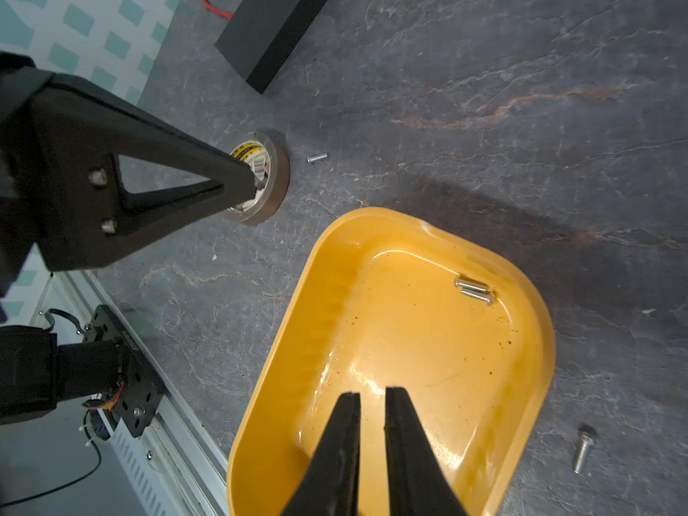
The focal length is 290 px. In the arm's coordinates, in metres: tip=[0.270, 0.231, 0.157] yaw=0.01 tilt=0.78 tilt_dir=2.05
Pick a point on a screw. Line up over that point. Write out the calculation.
Screw: at (587, 434)
Spot straight below the gripper: (450, 361)
Gap right in the image ≈ 0.083 m
Gap up in the image ≈ -0.037 m
Image right, in the arm's axes = (cos(yaw), sin(yaw)) = (cos(0.01), sin(0.01)) = (1.000, 0.010)
Image up, in the arm's axes = (-sin(yaw), cos(yaw)) = (-0.010, 1.000)
Move = gap right · image right + gap up · image up = 0.083 · (1.000, 0.010) + (-0.037) · (-0.010, 1.000) = (0.083, -0.036) m
Target = tip + move = (0.270, 0.231) + (0.083, -0.036) = (0.353, 0.195) m
Distance to move = √(0.083² + (-0.036)²) = 0.090 m
Lined up already (within 0.02 m)? 0.090 ≥ 0.02, so no
